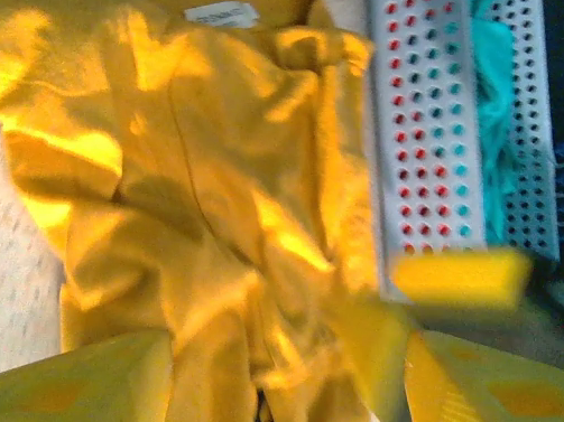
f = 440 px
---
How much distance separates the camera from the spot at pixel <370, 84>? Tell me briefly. The depth is 35.2 centimetres.
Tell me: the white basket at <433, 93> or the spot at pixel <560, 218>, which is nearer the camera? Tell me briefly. The white basket at <433, 93> is in front.
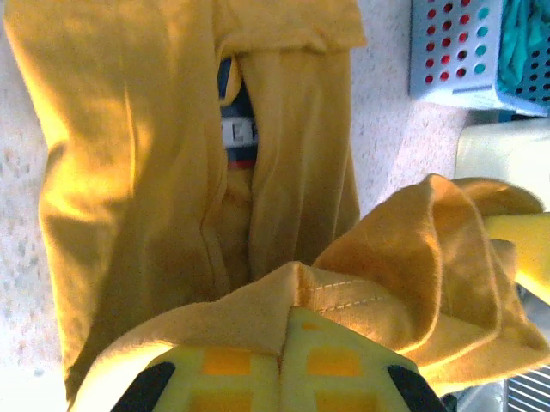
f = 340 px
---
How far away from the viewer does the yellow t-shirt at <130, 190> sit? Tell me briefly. 17.8 centimetres, roughly.
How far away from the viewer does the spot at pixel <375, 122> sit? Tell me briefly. That's 31.0 centimetres.
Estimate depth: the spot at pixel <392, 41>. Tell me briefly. The depth is 31.3 centimetres.
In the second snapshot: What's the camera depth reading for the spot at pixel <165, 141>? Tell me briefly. Maybe 18.5 centimetres.
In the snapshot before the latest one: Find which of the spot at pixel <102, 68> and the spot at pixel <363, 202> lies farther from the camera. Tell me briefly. I think the spot at pixel <363, 202>.
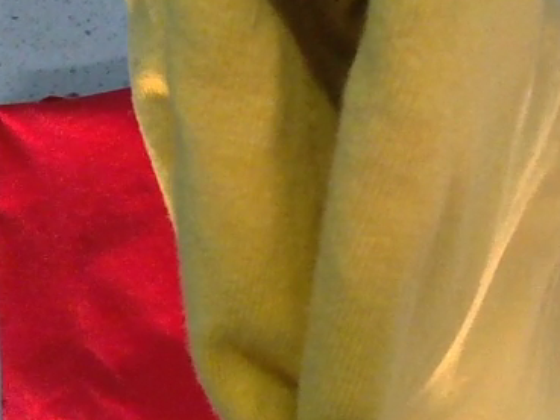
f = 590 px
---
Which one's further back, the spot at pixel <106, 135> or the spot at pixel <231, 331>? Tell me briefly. The spot at pixel <106, 135> is more distant.
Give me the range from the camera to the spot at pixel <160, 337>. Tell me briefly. 33.0 centimetres from the camera.
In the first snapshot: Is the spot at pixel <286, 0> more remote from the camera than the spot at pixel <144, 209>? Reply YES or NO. YES
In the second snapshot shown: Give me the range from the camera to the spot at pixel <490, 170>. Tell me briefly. Roughly 38.0 centimetres from the viewpoint.
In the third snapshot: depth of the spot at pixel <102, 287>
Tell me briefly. The depth is 34.2 centimetres.
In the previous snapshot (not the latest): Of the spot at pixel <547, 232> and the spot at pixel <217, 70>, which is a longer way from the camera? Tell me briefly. The spot at pixel <217, 70> is further away.
